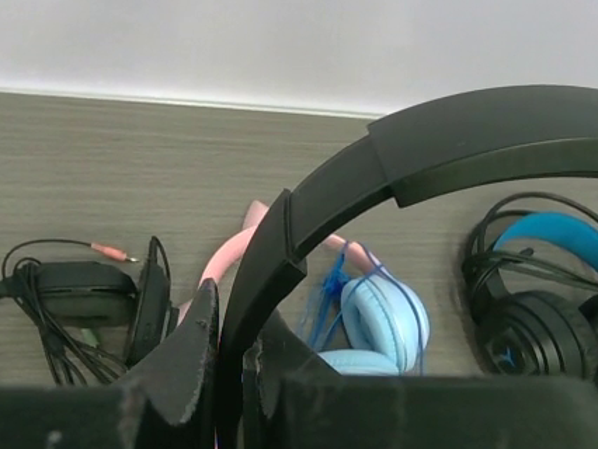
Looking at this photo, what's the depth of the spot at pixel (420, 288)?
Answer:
approx. 0.576 meters
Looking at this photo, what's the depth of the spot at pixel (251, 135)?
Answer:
approx. 0.609 meters
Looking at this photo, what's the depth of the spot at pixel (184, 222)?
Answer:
approx. 0.542 meters
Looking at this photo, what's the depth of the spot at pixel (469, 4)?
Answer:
approx. 0.540 meters
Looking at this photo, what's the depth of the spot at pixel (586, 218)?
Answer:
approx. 0.652 meters
